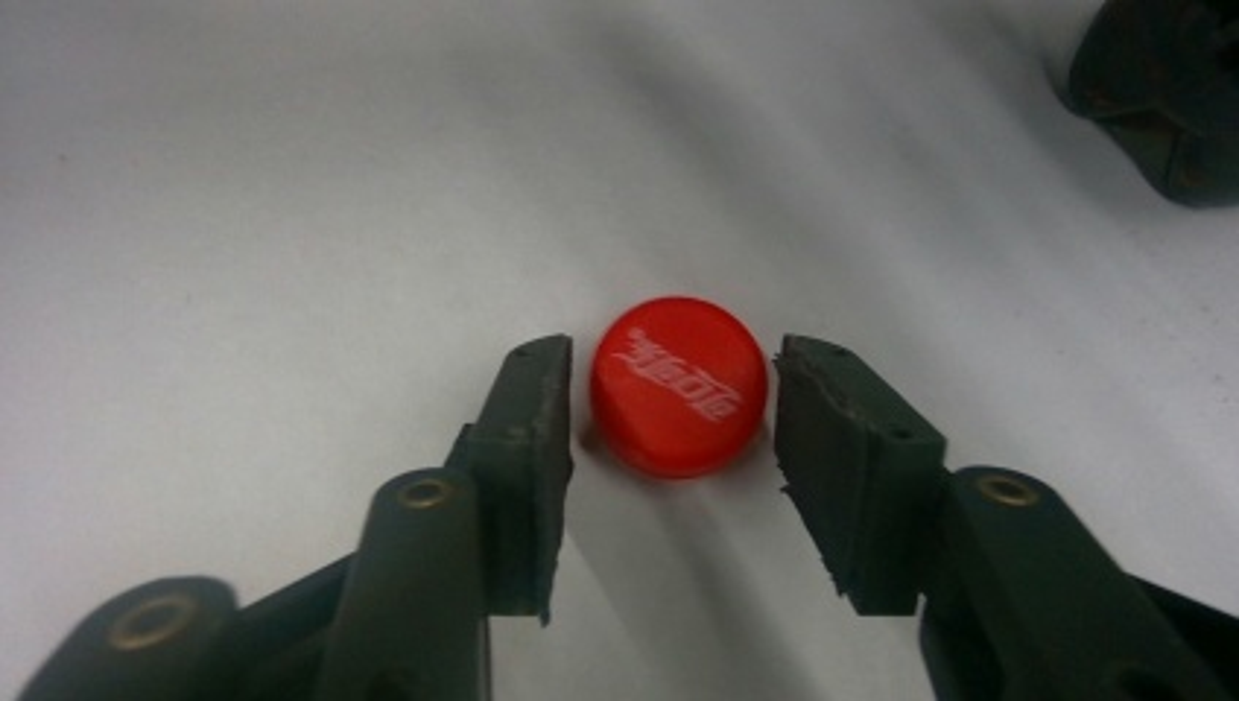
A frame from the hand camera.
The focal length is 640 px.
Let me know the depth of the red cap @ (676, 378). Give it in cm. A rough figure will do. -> 9 cm
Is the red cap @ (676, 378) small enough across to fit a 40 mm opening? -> yes
